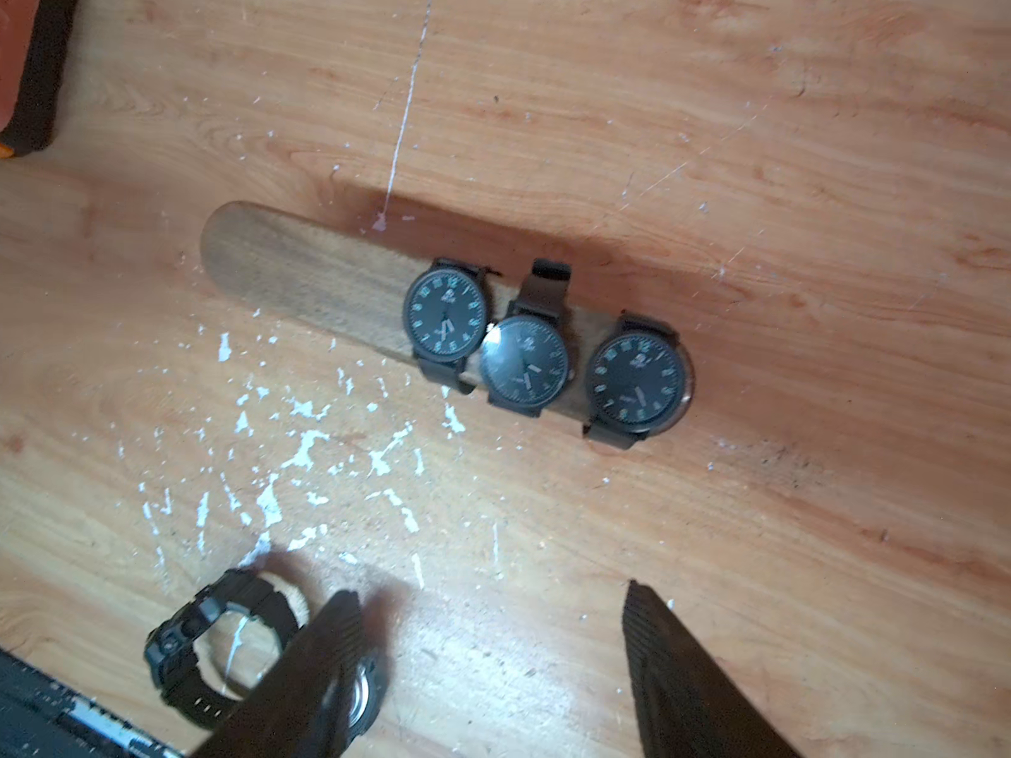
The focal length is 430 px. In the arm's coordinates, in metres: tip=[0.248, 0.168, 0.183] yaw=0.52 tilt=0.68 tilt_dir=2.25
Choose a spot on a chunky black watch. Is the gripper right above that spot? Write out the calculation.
Chunky black watch: at (171, 640)
Where the gripper would land: (532, 518)
Offset right in the image ≈ -0.189 m
Offset up in the image ≈ -0.058 m
Image right, in the arm's axes = (cos(yaw), sin(yaw)) = (cos(0.52), sin(0.52)) = (0.868, 0.497)
Image up, in the arm's axes = (-sin(yaw), cos(yaw)) = (-0.497, 0.868)
Move = offset right * image right + offset up * image up = -0.189 * (0.868, 0.497) + (-0.058) * (-0.497, 0.868) = (-0.135, -0.144) m
Target = tip + move = (0.248, 0.168) + (-0.135, -0.144) = (0.113, 0.024) m
Length of the move = sqrt((-0.135)^2 + (-0.144)^2) = 0.197 m
Lined up (within 0.02 m)? 0.197 >= 0.02, so no
